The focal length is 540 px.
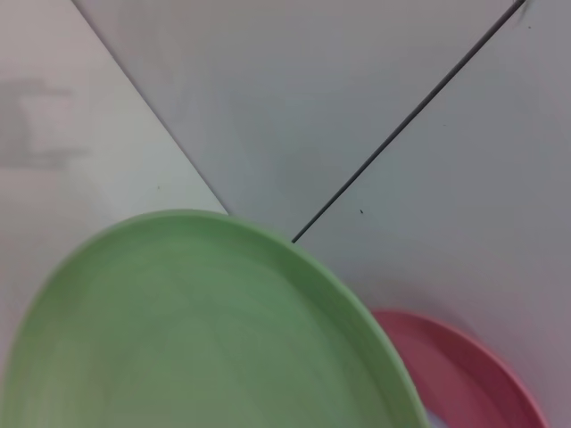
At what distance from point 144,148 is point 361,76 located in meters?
0.255

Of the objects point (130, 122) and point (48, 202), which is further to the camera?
point (130, 122)

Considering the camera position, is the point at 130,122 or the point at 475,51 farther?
the point at 130,122

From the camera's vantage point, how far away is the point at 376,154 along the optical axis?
422 millimetres

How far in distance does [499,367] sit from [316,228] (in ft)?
0.627

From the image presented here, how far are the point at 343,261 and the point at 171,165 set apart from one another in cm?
20.9

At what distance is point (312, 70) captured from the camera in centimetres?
43.0

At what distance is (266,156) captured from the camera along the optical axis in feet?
1.639

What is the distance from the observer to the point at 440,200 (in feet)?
1.305

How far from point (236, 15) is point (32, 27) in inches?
9.90

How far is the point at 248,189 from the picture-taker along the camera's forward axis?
533mm

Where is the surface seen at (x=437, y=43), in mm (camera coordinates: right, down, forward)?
(96, -113, 358)

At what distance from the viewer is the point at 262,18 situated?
1.456 ft

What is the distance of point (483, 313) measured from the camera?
0.407m

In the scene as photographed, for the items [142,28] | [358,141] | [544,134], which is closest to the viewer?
[544,134]

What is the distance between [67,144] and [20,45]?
129 millimetres

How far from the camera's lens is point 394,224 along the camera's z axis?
0.432m

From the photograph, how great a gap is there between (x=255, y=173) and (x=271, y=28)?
0.136m

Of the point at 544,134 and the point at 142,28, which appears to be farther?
the point at 142,28

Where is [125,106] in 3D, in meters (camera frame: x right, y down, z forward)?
(-0.175, -0.115, 0.573)

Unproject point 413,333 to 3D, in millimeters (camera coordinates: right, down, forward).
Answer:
(94, 91, 417)

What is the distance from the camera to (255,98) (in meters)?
0.482

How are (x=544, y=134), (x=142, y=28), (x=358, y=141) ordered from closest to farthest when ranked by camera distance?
(x=544, y=134) < (x=358, y=141) < (x=142, y=28)
